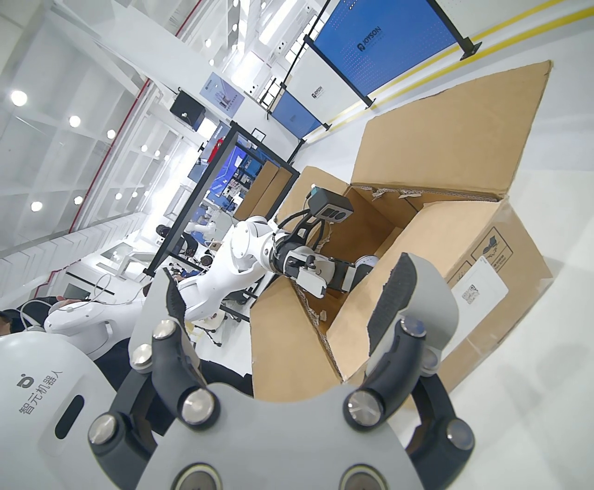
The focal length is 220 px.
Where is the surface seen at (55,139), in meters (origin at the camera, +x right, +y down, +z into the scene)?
(-4.061, -1.680, 3.453)

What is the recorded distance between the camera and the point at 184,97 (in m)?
3.49

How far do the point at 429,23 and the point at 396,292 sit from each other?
2.51 meters

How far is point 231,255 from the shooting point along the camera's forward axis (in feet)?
1.54

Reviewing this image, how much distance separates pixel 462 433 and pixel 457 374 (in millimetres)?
273

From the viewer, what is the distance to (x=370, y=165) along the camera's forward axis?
1.328 feet

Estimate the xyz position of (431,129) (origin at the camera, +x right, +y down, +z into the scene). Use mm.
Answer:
(169, -138, 275)

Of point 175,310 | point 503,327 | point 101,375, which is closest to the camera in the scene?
point 175,310

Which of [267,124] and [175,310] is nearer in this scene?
[175,310]

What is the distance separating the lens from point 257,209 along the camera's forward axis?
1010 millimetres

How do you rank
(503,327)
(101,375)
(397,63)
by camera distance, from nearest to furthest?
(503,327)
(101,375)
(397,63)

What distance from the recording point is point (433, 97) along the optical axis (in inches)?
11.07

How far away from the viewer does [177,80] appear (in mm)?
3456

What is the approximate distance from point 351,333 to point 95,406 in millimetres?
432

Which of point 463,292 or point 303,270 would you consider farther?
point 303,270

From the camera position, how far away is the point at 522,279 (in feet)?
0.76

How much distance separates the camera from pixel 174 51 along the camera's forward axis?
3332 mm

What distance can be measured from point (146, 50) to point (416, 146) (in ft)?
15.73

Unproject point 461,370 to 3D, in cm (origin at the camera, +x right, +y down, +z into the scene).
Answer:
(20.2, 16.2, 26.8)

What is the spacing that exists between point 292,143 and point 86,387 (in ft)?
13.79

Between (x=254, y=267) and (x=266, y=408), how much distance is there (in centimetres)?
40.5

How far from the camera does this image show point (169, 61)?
3360mm

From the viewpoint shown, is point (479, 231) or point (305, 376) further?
point (305, 376)
